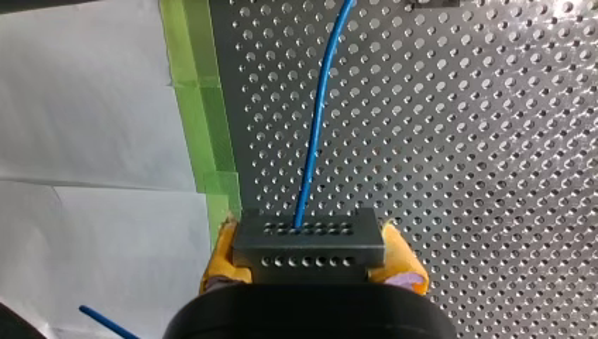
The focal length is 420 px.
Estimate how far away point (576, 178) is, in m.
0.413
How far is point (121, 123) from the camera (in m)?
0.467
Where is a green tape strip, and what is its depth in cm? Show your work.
Position in the image: (215, 140)
Edges: (182, 121), (225, 114)
Apparent size = √((225 − 182)² + (121 − 114)²) = 44 px
True size ≈ 4.8 cm
Depth = focal length × true size / apparent size = 420 × 4.8 / 44 = 45.8 cm
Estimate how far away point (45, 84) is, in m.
0.464
